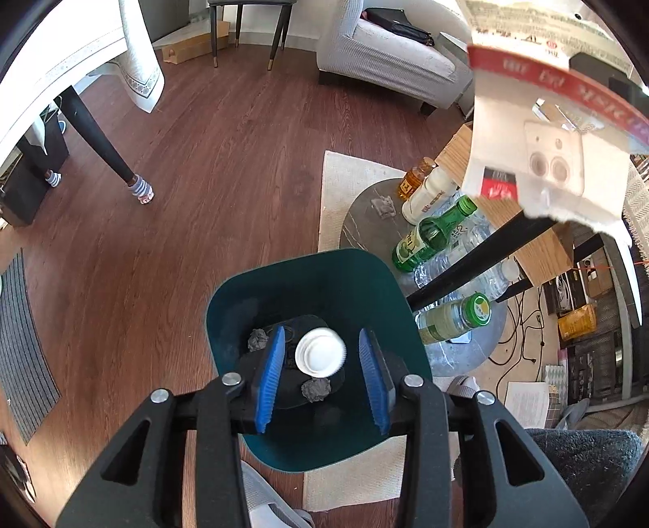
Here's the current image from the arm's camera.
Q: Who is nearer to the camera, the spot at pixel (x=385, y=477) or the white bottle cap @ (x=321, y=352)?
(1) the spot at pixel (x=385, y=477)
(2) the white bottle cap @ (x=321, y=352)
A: 2
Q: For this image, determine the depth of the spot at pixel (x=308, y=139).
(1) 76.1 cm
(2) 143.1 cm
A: 1
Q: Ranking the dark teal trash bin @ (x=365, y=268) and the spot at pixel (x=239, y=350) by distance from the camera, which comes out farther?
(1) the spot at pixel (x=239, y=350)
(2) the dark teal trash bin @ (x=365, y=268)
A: 1
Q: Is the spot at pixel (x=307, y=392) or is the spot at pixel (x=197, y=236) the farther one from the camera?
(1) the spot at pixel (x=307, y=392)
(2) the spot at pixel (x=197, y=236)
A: 2
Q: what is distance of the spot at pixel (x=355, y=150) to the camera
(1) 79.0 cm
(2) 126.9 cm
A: 1
